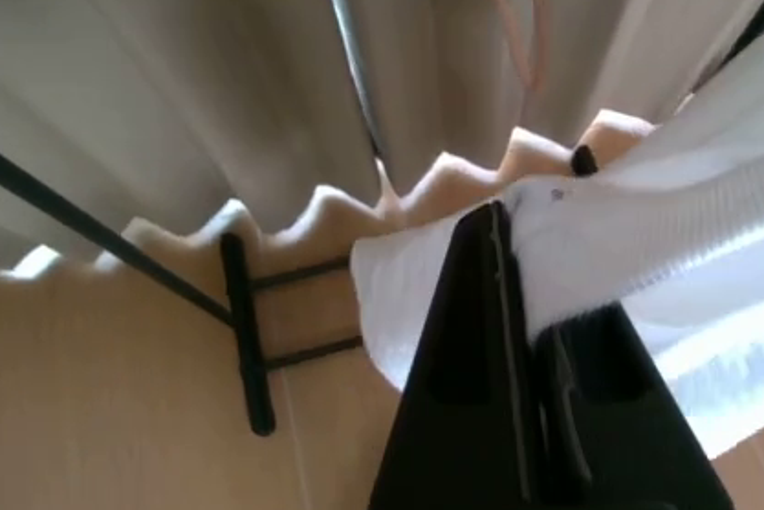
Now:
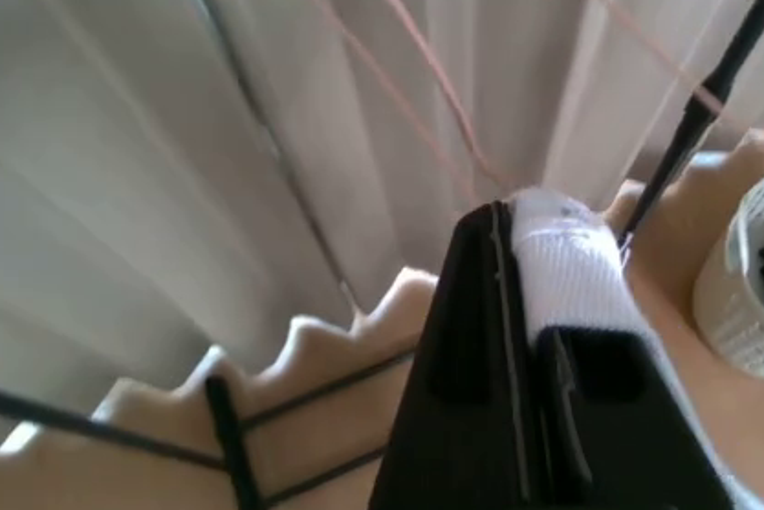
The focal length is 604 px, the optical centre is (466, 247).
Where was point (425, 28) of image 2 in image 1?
out of view
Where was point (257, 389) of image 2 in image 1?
[272, 250]
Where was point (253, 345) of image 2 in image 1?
[274, 205]
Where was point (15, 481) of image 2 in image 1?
[27, 311]
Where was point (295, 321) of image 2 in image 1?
[320, 190]
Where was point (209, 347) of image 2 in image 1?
[229, 199]
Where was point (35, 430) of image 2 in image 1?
[51, 257]
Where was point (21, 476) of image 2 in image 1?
[33, 306]
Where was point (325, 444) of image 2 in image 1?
[335, 317]
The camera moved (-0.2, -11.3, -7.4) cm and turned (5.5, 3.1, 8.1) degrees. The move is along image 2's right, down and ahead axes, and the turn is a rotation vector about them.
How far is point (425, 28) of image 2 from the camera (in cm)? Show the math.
Match in image 1: out of view, so can't triangulate
Depth: about 62.8 cm
